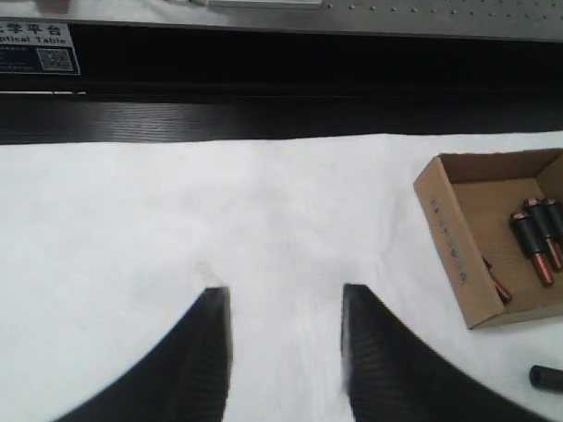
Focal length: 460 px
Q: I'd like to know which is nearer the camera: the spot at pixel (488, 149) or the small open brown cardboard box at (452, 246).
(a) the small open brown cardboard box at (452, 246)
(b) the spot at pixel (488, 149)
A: a
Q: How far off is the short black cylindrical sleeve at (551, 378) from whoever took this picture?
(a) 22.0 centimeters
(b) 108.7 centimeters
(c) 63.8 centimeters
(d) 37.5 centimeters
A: d
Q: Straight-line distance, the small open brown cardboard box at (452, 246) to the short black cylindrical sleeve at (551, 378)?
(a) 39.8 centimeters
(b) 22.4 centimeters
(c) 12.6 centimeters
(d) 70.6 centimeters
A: c
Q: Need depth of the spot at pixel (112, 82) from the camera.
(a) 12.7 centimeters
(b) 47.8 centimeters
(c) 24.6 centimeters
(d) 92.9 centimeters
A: b
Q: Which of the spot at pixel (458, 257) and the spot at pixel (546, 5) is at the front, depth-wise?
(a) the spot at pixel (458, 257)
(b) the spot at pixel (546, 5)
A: a
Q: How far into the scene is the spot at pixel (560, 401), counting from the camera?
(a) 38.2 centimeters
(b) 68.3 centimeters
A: a
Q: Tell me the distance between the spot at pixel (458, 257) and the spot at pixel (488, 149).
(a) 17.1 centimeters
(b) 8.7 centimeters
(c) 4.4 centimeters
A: a
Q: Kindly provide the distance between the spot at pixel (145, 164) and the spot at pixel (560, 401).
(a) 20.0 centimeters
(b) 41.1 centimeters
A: b
